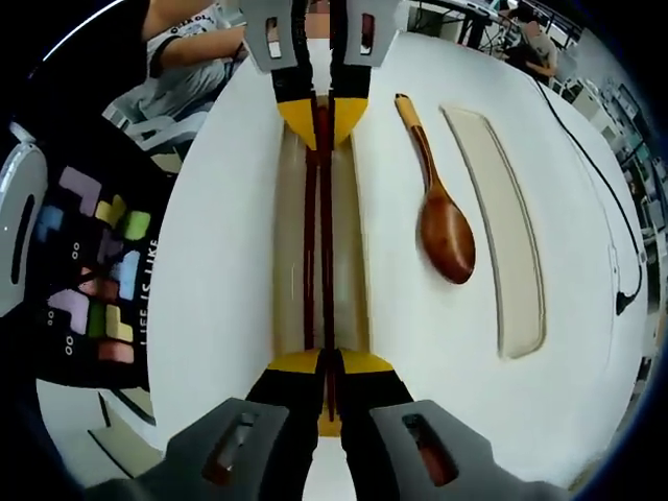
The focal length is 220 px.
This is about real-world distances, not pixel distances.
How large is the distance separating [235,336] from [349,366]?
83mm

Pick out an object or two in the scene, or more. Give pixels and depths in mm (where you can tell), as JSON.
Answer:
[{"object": "thin black cable", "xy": [628, 222]}, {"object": "brown wooden spoon", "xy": [444, 227], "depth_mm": 125}, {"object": "white cutlery case", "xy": [224, 240], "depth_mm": 147}]

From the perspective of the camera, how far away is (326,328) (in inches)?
4.81

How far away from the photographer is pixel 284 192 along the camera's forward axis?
0.152 m

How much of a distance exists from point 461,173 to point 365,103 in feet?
0.321

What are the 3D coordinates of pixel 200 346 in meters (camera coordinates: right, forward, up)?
(-0.093, 0.127, -0.068)

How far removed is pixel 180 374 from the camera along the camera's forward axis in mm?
121

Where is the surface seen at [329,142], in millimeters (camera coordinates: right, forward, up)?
(-1, 145, 78)

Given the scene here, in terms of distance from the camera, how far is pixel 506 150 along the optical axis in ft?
0.510

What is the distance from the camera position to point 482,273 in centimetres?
12.8

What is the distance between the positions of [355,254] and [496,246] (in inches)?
4.30

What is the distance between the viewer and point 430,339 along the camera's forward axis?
0.120 metres

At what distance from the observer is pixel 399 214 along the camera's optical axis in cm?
14.3

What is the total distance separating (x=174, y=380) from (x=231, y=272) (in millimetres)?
107

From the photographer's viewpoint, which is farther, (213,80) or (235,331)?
(213,80)

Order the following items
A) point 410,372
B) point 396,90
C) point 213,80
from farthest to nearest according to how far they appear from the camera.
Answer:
1. point 213,80
2. point 396,90
3. point 410,372

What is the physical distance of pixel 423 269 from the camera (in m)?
0.132

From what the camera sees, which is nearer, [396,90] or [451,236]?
[451,236]
